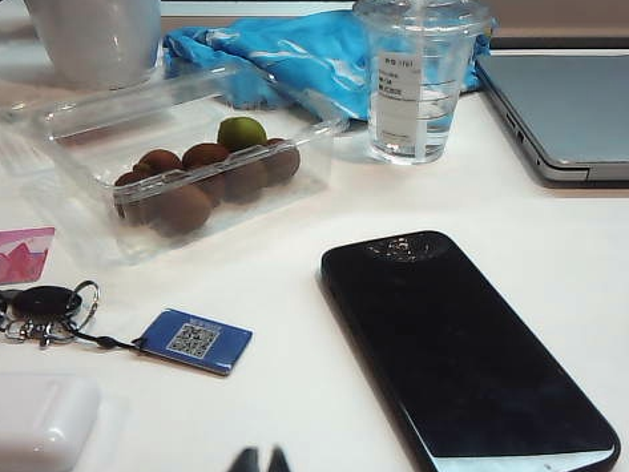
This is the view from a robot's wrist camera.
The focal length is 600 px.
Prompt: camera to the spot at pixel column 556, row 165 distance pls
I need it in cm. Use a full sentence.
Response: From where the picture was taken, the spot at pixel column 556, row 165 is about 41.5 cm away.

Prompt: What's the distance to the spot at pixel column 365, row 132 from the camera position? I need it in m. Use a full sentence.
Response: The depth of the spot at pixel column 365, row 132 is 0.500 m.

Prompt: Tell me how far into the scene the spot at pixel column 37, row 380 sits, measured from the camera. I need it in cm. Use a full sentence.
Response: From the viewpoint of this photo, the spot at pixel column 37, row 380 is 25.5 cm away.

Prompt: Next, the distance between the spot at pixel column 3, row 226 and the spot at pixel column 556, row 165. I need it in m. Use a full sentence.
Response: In the real scene, the spot at pixel column 3, row 226 and the spot at pixel column 556, row 165 are separated by 0.366 m, point to point.

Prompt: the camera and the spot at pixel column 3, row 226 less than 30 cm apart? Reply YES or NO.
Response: NO

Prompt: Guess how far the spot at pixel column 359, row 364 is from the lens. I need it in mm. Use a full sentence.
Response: The distance from the camera to the spot at pixel column 359, row 364 is 289 mm.

